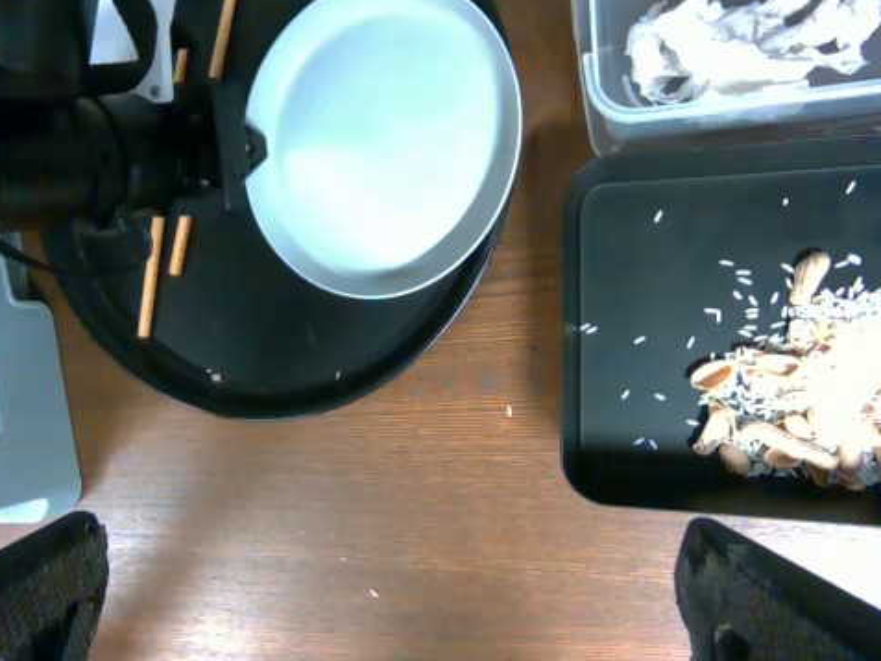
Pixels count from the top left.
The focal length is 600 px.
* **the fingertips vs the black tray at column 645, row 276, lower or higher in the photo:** lower
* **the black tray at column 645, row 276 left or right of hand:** right
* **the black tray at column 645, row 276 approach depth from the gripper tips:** 26 centimeters
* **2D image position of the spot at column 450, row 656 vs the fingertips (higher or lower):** lower
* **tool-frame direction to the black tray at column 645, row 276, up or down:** down
